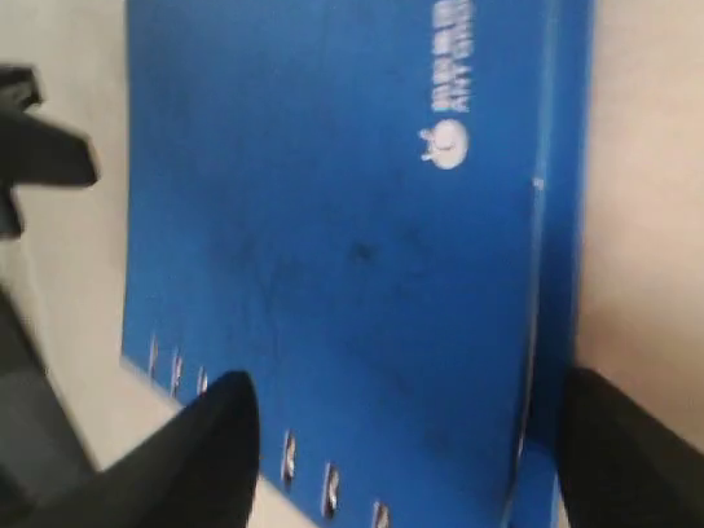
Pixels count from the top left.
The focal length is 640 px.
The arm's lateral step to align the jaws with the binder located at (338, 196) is 16 millimetres left.
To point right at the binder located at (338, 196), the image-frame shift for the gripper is up.
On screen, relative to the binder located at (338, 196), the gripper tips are lower.
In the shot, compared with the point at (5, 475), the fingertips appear higher.
